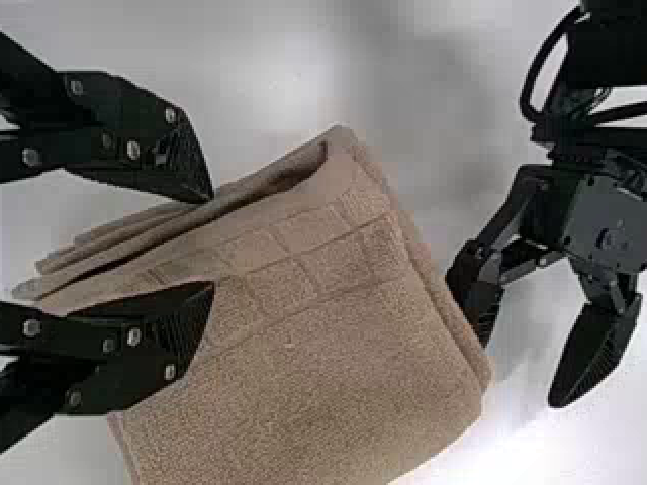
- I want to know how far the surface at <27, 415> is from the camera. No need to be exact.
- about 13 centimetres
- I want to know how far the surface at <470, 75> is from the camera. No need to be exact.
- about 34 centimetres
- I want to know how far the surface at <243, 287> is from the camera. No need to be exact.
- about 23 centimetres
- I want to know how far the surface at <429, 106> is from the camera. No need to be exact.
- about 32 centimetres
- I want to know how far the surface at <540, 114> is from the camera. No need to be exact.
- about 27 centimetres
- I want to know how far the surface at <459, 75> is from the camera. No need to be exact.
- about 33 centimetres
